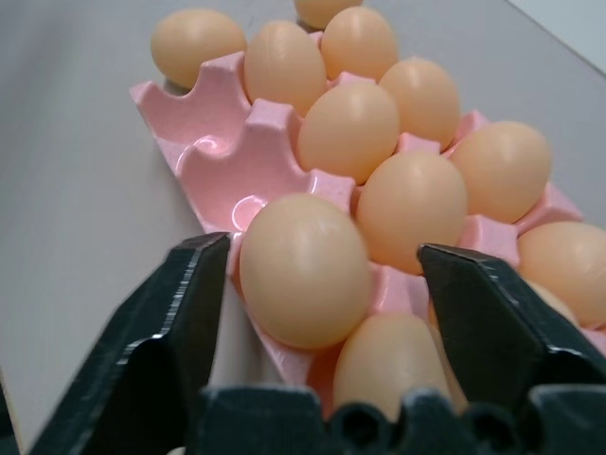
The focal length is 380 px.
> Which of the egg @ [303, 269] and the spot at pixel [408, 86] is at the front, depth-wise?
egg @ [303, 269]
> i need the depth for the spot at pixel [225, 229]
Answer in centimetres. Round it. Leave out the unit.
15
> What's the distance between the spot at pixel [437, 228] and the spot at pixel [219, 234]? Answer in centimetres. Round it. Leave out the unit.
7
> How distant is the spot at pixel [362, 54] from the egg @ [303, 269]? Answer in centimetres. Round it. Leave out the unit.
13
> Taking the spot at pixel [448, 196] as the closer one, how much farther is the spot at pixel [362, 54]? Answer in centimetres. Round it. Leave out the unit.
6
